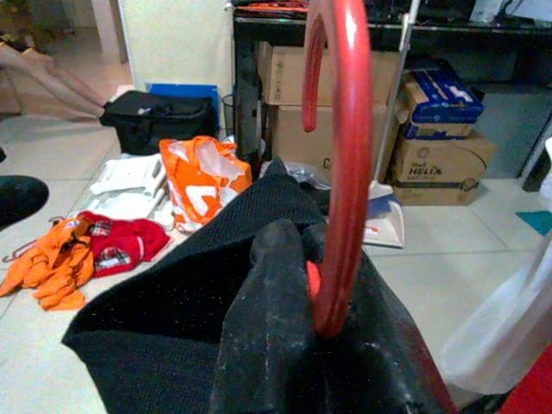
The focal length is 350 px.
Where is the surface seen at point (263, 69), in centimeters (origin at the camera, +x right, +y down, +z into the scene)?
(-4.4, -44.0, 115.5)

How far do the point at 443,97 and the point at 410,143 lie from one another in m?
0.179

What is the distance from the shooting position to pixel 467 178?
124.2cm

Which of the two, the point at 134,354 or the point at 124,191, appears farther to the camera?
the point at 124,191

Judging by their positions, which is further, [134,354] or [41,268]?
[41,268]

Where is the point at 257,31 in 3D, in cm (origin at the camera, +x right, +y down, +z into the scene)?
(-5.8, -50.9, 103.8)

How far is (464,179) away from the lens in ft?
4.078

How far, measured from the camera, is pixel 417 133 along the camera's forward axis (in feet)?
3.850

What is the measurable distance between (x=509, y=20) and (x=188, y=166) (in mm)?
1132

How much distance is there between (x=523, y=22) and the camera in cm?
112.5

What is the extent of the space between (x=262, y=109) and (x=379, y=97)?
1.316 ft

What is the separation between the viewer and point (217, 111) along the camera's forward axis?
5.355 ft

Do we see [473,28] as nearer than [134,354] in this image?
No

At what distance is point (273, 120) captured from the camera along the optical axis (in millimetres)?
1208

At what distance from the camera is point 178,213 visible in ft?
3.666

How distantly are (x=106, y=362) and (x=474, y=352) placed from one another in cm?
67.1

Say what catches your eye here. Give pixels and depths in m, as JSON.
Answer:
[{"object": "red hook", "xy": [340, 147], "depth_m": 0.054}]

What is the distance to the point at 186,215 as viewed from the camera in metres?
1.086
